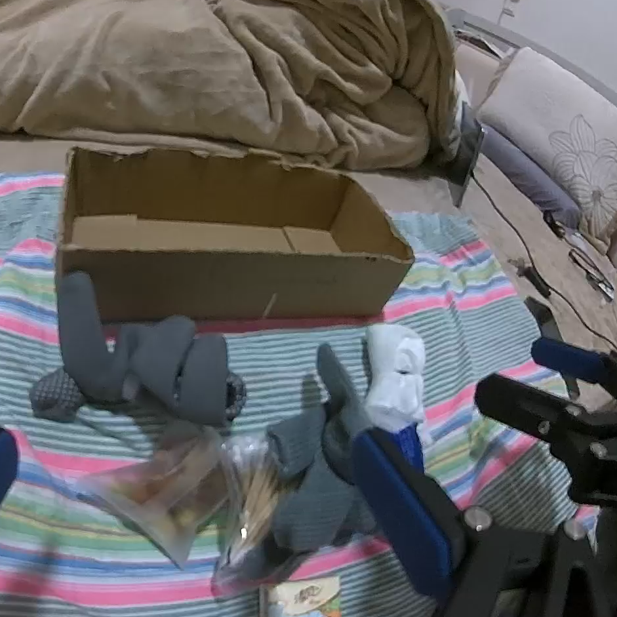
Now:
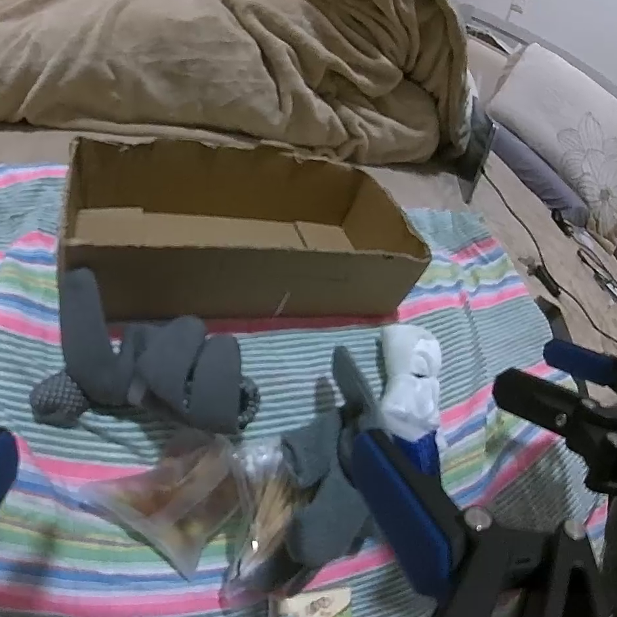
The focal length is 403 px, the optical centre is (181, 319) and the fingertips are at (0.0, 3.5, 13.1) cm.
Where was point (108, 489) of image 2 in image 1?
[104, 480]
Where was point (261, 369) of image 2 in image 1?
[250, 367]
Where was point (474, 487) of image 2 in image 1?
[461, 481]
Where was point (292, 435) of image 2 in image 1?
[277, 427]
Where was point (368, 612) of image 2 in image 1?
[358, 602]
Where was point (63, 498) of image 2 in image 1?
[61, 489]
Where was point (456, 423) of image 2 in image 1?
[441, 419]
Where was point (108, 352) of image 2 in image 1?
[104, 351]
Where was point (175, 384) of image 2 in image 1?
[166, 380]
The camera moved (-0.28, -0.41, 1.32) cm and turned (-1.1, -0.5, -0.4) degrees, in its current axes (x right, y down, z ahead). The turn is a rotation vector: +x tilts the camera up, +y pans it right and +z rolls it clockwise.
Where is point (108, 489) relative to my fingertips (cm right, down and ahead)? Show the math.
Match in image 1: (104, 480)
Lens distortion: noticeable, but triangulation still works here
With the camera's turn undone = (104, 480) rotated by (1.1, 0.5, 0.4) degrees = (107, 470)
Disparity in y = 470 - 489 = -19 px
Pixels from centre = 470 - 319 = 151 px
Depth = (focal length × move down - pixels from centre × move ahead) / disparity = (403 × (-0.41) - 151 × 1.32) / (-19) = (-165.23 - 199.32) / (-19) = -364.55 / (-19) = 19.2 cm
Right of the camera ≈ -3.8 cm
Down from the camera ≈ 8.7 cm
From the fingertips = (right, down, depth) - fingertips = (-3.8, 8.7, 19.2) - (0.0, 3.5, 13.1) = (-3.8, 5.2, 6.1) cm
Would the fingertips close on that exact spot? no
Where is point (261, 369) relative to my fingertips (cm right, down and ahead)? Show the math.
Match in image 1: (250, 367)
Lens distortion: small
With the camera's turn undone = (250, 367) rotated by (1.1, 0.5, 0.4) degrees = (253, 360)
Disparity in y = 360 - 369 = -9 px, too small to triangulate
Estimated depth ≈ 24.7 cm
Right of the camera = (x - centre x) × depth / focal length = (261 - 181) × 24.7 / 403 = 4.9 cm
Down from the camera = (y - centre y) × depth / focal length = (369 - 319) × 24.7 / 403 = 3.1 cm
From the fingertips = (right, down, depth) - fingertips = (4.9, 3.1, 24.7) - (0.0, 3.5, 13.1) = (4.9, -0.4, 11.6) cm
Would the fingertips close on that exact spot? no
